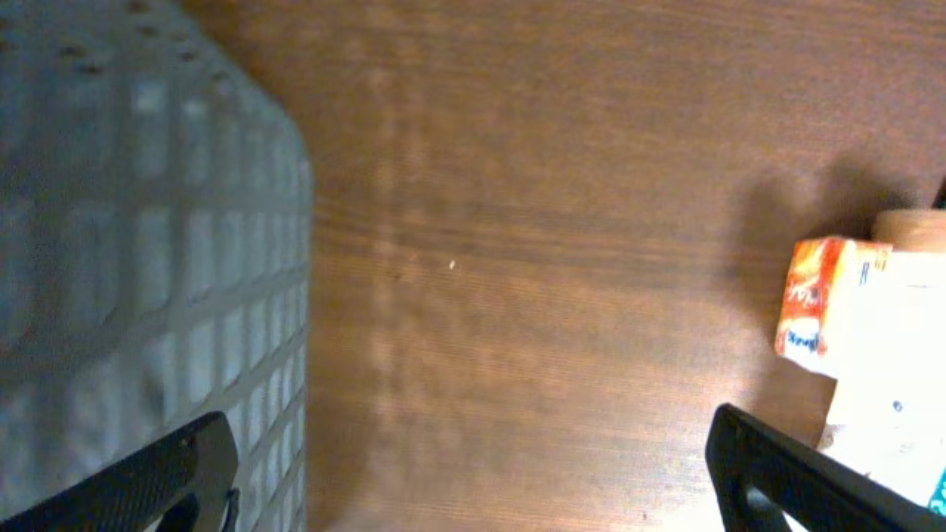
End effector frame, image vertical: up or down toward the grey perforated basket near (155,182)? Up.
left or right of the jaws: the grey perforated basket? Left.
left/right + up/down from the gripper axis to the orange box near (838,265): Right: 204 mm, down: 44 mm.
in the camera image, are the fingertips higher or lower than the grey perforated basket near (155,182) Lower.
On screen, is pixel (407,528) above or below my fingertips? Below.
